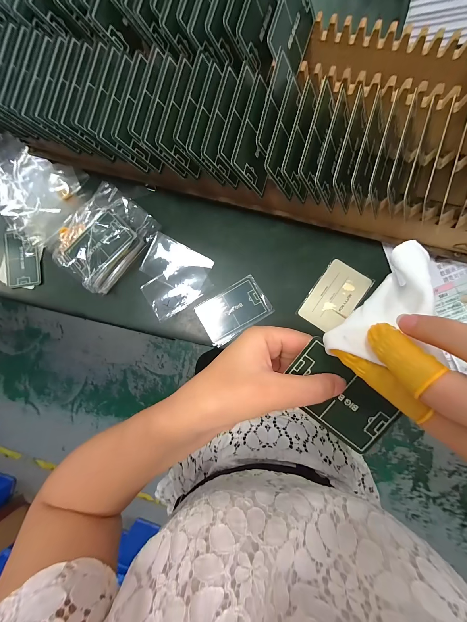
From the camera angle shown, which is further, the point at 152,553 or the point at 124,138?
the point at 124,138

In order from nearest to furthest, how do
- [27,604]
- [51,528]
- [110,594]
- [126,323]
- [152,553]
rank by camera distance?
[27,604]
[110,594]
[152,553]
[51,528]
[126,323]

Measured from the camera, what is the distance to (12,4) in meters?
0.218

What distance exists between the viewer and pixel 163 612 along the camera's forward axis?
14.2 centimetres

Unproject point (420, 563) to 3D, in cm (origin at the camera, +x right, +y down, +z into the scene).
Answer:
(14.8, 20.0, 17.8)

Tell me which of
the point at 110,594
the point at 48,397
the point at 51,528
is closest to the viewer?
the point at 110,594

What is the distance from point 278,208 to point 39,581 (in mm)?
365

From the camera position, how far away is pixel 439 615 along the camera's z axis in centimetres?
15.3

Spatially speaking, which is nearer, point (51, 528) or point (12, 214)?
point (51, 528)

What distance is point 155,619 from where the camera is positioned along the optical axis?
0.457 ft

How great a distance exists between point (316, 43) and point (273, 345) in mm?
313

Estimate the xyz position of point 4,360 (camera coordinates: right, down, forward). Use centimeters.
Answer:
(-122.3, 26.4, 120.6)

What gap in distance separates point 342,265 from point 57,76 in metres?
0.349

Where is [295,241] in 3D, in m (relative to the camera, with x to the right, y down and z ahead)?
(0.080, -0.089, 0.289)

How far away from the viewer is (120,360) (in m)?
1.113

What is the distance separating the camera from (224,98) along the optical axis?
7.76 inches

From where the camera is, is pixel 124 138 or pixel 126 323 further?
pixel 126 323

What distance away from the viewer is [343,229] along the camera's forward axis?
0.269 meters

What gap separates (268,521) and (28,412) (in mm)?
1531

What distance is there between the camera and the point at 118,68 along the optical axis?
8.06 inches

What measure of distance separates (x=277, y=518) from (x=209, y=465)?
0.176 meters

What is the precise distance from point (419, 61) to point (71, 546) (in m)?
0.565

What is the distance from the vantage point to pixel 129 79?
204 mm
